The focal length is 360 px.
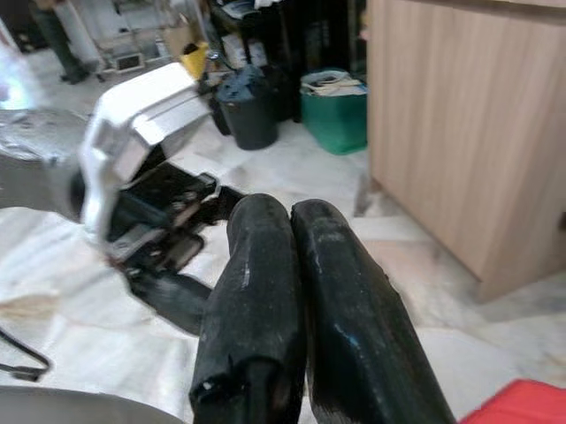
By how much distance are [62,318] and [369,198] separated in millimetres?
1131

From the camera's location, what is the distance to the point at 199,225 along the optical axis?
21.0 centimetres

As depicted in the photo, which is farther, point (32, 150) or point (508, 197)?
point (508, 197)

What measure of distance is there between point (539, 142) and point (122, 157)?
0.762 metres

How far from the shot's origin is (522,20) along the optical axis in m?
0.592

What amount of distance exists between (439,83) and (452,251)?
459mm

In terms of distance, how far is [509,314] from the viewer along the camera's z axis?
92.5 cm

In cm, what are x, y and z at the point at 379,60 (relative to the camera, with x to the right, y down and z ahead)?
(28.8, -42.8, 102.9)

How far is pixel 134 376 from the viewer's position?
0.960 metres

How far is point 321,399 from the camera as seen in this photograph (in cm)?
6.5

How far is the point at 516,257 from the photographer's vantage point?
0.873m

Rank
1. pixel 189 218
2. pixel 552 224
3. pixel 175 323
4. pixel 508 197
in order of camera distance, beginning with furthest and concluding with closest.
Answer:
pixel 552 224 > pixel 508 197 > pixel 189 218 > pixel 175 323

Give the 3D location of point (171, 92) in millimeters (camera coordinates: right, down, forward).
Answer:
(-46, -49, 149)

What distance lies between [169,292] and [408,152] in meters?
0.996

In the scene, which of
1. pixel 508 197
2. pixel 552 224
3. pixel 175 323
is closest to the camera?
pixel 175 323

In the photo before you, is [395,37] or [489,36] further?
[395,37]

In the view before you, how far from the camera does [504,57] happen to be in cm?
64.5

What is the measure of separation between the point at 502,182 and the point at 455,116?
0.606 ft

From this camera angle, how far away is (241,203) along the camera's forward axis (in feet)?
0.315

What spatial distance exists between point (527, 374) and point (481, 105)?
622 mm

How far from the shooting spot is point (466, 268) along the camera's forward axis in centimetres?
105.1

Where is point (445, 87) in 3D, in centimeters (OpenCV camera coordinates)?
(38.0, -27.7, 81.6)

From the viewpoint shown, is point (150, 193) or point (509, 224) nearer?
point (150, 193)
